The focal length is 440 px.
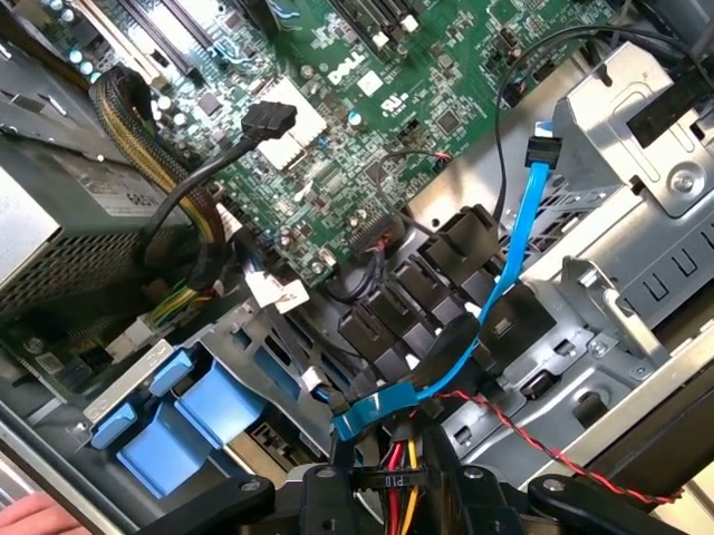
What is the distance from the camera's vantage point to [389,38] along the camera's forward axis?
10.73 inches

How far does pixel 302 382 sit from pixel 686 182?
22.0 cm

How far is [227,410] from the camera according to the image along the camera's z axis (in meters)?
0.17

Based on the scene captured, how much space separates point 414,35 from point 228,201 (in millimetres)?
164

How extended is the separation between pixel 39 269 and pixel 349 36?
0.745 feet

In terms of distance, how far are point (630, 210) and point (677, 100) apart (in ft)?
0.18

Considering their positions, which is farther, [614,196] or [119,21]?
[119,21]

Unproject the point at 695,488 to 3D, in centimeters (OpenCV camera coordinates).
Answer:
(28.3, 18.0, 36.2)

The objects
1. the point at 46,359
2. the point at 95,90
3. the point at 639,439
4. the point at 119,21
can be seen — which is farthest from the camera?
the point at 119,21

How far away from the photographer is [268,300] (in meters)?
0.24

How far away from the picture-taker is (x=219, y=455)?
198 millimetres

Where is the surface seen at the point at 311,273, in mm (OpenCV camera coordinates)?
(-31, 1, 303)

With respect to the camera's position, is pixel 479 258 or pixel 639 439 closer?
pixel 639 439

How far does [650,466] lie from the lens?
15.9 centimetres

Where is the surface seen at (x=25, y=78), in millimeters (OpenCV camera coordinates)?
(-170, -100, 223)

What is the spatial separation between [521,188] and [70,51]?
31.3cm

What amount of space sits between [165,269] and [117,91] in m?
0.10

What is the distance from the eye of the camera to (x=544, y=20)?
0.944 ft

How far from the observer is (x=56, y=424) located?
173mm

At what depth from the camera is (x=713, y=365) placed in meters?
0.16

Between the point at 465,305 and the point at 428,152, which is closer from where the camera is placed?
the point at 465,305

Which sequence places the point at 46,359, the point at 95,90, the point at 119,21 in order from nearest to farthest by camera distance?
the point at 46,359 < the point at 95,90 < the point at 119,21

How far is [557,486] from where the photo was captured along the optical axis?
3.78 inches
